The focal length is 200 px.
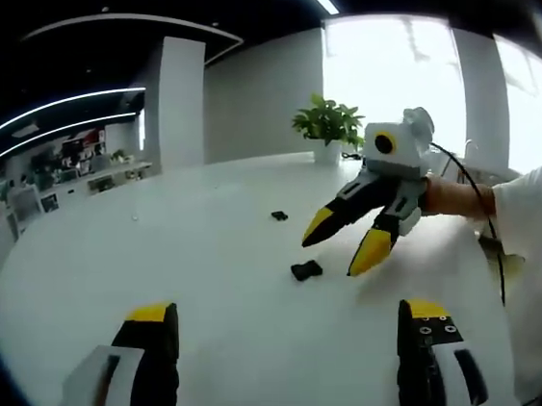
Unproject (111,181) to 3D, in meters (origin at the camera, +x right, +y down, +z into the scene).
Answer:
(-3.206, -0.464, 3.157)

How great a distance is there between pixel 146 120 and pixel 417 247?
3.347 metres

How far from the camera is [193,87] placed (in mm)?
2460

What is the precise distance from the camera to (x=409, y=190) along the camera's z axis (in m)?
0.185

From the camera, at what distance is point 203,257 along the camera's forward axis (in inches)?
9.50

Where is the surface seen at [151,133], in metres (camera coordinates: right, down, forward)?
(-1.718, -1.007, 2.452)

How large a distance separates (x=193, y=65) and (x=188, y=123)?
0.900 m

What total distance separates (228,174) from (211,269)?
60.8 centimetres

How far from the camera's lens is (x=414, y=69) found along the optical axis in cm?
146.4

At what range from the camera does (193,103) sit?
2551 mm

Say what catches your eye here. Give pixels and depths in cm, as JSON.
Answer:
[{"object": "potted plant", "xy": [328, 122], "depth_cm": 89.5}, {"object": "white table", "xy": [187, 257], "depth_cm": 24.0}]

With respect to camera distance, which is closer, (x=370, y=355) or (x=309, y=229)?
(x=370, y=355)

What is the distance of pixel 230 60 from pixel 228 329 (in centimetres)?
379.8

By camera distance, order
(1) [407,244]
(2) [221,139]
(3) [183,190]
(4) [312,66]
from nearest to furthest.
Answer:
1. (1) [407,244]
2. (3) [183,190]
3. (4) [312,66]
4. (2) [221,139]

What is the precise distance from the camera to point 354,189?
0.233 meters

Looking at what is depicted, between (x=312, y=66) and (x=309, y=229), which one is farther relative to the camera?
(x=312, y=66)

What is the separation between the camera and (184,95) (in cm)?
239.9

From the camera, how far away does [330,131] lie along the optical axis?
2.933 ft
